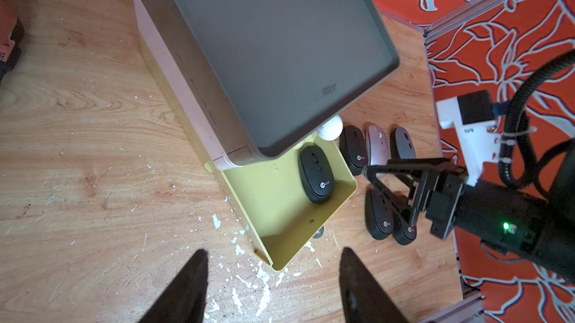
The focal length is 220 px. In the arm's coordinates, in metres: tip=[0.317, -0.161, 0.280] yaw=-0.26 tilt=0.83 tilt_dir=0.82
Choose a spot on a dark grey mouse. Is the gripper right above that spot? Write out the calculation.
Dark grey mouse: at (317, 175)
Going straight down, the gripper lands at: (190, 213)
Error right in the image ≈ 0.210 m
Error up in the image ≈ 0.055 m
Image right, in the arm's axes = (cos(yaw), sin(yaw)) = (cos(-0.26), sin(-0.26)) = (0.966, -0.257)
Image up, in the arm's axes = (-sin(yaw), cos(yaw)) = (0.257, 0.966)
Move = error right × image right + error up × image up = 0.210 × (0.966, -0.257) + 0.055 × (0.257, 0.966) = (0.217, -0.001) m
Goal = tip + move = (0.317, -0.161) + (0.217, -0.001) = (0.534, -0.162) m
Length of the move = √(0.217² + (-0.001)²) = 0.217 m
Lined up (within 0.02 m)? 0.217 ≥ 0.02, so no
